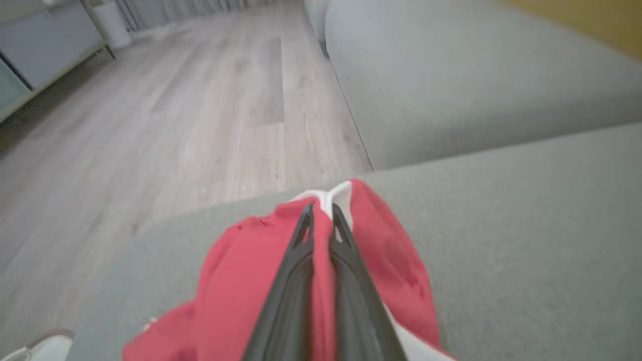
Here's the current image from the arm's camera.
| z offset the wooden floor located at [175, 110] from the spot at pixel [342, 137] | 0.30 meters |
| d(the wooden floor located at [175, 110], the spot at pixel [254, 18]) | 1.64 meters |
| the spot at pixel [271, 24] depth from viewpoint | 2.08 meters |
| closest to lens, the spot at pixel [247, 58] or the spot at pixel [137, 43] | the spot at pixel [247, 58] |
